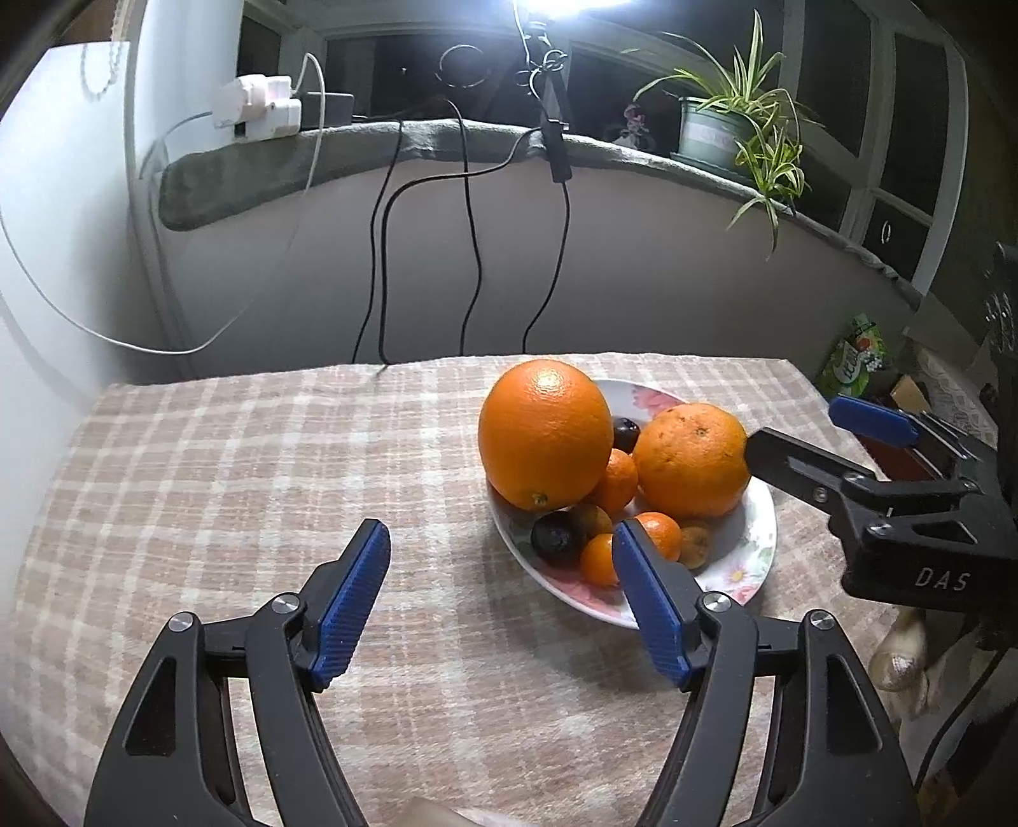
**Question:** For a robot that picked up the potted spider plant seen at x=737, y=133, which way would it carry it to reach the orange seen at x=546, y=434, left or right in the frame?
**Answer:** left

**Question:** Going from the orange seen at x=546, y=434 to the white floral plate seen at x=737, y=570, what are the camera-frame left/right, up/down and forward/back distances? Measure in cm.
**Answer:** right 11.0 centimetres / down 7.5 centimetres / forward 1.4 centimetres

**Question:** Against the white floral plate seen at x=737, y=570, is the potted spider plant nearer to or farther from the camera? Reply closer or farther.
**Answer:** farther

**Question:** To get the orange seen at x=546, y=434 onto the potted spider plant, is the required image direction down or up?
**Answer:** up

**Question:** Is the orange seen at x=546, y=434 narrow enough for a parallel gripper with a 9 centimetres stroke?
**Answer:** yes

